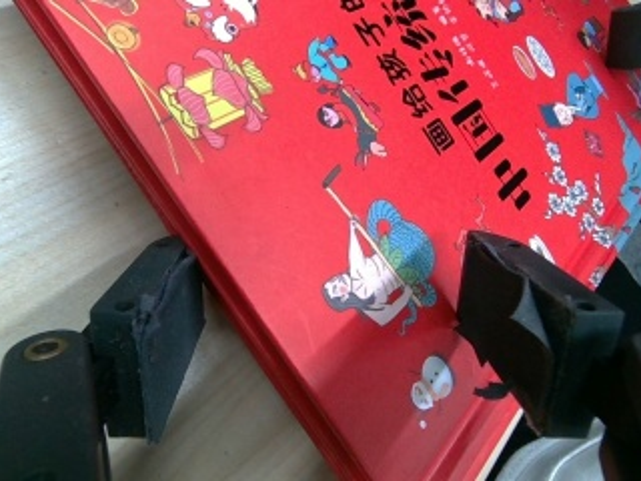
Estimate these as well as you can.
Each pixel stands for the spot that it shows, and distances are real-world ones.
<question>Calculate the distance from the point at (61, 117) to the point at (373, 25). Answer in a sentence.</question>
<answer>The vector from the point at (61, 117) to the point at (373, 25) has a length of 89 millimeters.</answer>
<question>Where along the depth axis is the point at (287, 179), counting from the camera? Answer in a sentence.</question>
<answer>The distance between the lens and the point at (287, 179) is 93 millimeters.</answer>
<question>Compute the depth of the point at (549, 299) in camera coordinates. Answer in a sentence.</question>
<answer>The depth of the point at (549, 299) is 72 millimeters.</answer>
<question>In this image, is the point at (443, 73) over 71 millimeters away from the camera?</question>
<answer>yes</answer>
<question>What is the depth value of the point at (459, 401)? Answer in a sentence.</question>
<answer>The point at (459, 401) has a depth from the camera of 102 millimeters.</answer>
